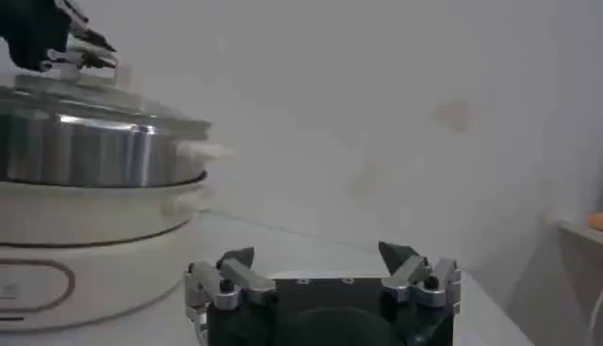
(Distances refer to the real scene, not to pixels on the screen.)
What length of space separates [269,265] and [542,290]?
1.911 ft

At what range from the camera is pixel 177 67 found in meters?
0.72

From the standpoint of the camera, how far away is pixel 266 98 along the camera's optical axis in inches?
27.13

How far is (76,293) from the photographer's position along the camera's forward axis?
296 millimetres

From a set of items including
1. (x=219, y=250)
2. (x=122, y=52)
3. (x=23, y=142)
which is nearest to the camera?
(x=23, y=142)

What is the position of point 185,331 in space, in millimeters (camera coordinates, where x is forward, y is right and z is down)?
(336, -131, 170)

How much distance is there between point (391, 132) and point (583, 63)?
377 mm

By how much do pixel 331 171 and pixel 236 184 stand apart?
0.22 m

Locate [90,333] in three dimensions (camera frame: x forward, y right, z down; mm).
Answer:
(309, -217, 159)

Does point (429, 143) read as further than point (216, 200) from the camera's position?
No

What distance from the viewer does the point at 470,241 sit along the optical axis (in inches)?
25.71

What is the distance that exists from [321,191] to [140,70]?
52.3 cm

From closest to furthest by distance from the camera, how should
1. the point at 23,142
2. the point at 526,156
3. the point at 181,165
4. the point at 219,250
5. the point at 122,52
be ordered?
the point at 23,142 < the point at 181,165 < the point at 219,250 < the point at 526,156 < the point at 122,52

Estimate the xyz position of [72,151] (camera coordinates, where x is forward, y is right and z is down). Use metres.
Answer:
(0.271, -0.207, -0.023)

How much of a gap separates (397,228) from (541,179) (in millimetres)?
304

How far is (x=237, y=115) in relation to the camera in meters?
0.70

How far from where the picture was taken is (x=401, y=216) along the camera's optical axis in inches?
26.31

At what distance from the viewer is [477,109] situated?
0.62m

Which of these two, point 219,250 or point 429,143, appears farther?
point 429,143

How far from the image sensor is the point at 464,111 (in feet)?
2.04

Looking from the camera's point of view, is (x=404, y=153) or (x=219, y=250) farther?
(x=404, y=153)

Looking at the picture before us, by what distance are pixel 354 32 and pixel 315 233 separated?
17.43 inches

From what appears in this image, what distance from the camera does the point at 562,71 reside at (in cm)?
58.8
